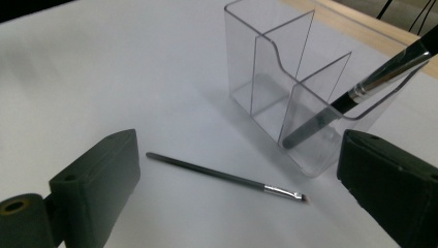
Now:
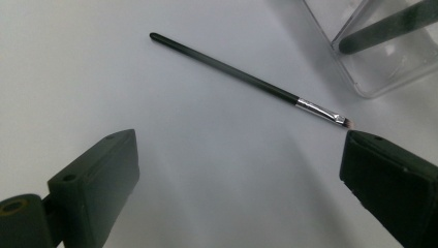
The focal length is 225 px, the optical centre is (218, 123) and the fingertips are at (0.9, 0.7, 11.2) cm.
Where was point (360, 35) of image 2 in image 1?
[293, 135]
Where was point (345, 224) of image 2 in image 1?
out of view
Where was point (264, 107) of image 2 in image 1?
[240, 196]
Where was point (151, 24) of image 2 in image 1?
[146, 146]
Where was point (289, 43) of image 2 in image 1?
[249, 146]
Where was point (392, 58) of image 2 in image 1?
[317, 146]
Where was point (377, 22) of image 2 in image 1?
[302, 125]
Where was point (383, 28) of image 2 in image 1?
[307, 128]
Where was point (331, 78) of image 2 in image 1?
[284, 166]
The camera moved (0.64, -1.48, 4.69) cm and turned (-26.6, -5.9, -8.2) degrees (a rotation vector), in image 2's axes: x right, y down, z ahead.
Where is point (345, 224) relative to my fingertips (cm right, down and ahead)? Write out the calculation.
In image 1: out of view, so can't triangulate
Depth ≈ 13.2 cm
Right of the camera = (x - centre x) · depth / focal length = (345 - 218) · 13.2 / 225 = 7.5 cm
Down from the camera = (y - centre y) · depth / focal length = (224 - 123) · 13.2 / 225 = 5.9 cm
From the fingertips = (right, down, depth) - fingertips = (7.5, 5.9, 13.2) - (0.9, 0.7, 11.2) = (6.6, 5.2, 2.0) cm
Is that point where the fingertips would close? no
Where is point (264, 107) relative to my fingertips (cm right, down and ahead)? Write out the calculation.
In image 1: (240, 196)
Lens distortion: small, but the parallax is too slight for a reliable depth
Depth ≈ 14.9 cm
Right of the camera = (x - centre x) · depth / focal length = (264 - 218) · 14.9 / 225 = 3.0 cm
Down from the camera = (y - centre y) · depth / focal length = (107 - 123) · 14.9 / 225 = -1.1 cm
From the fingertips = (right, down, depth) - fingertips = (3.0, -1.1, 14.9) - (0.9, 0.7, 11.2) = (2.1, -1.8, 3.7) cm
Is that point where the fingertips would close? no
